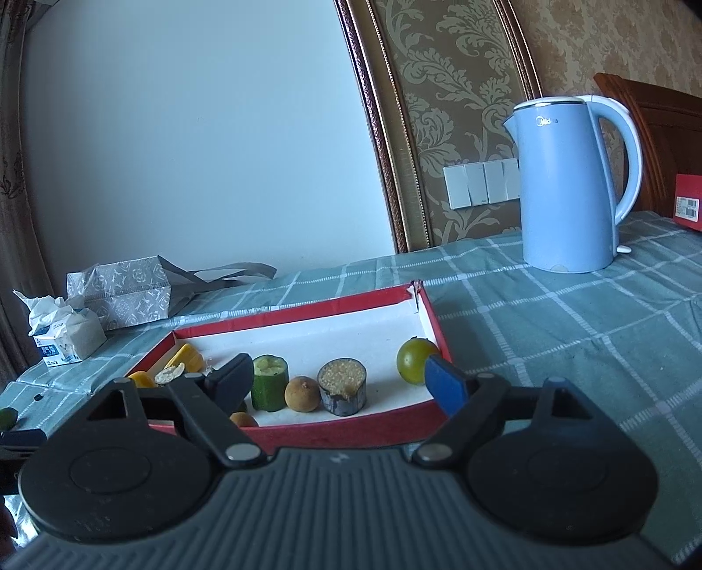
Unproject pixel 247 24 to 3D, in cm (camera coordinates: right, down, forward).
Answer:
(-23.2, -65.0, 62.3)

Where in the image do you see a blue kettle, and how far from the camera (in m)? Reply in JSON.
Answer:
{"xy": [571, 183], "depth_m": 0.328}

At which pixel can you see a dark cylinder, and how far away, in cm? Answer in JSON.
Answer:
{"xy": [341, 386], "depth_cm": 21.6}

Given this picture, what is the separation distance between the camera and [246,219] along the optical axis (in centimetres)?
78.0

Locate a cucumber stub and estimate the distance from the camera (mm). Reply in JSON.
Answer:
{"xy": [270, 382], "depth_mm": 245}

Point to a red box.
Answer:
(688, 202)

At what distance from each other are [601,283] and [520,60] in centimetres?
54.3

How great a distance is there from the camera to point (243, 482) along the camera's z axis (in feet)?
0.15

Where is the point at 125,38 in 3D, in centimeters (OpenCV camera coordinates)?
(-66.8, -75.7, 64.5)

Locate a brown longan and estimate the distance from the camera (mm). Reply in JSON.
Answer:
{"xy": [301, 394], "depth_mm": 232}

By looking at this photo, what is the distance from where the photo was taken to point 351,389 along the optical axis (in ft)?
0.70

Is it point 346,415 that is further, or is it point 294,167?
point 294,167

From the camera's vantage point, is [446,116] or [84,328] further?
[446,116]

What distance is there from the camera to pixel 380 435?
180 mm

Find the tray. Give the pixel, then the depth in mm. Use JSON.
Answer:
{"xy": [334, 429], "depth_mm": 179}

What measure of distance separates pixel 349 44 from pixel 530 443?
2.352ft

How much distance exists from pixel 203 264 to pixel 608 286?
34.36 inches

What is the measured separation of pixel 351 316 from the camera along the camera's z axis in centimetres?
36.1

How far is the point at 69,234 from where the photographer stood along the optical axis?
2.813 ft

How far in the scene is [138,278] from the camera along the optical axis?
52.9 centimetres

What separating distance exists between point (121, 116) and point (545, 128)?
1041 mm

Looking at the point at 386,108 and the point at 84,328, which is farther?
the point at 386,108

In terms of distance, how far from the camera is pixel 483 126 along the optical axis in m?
0.59
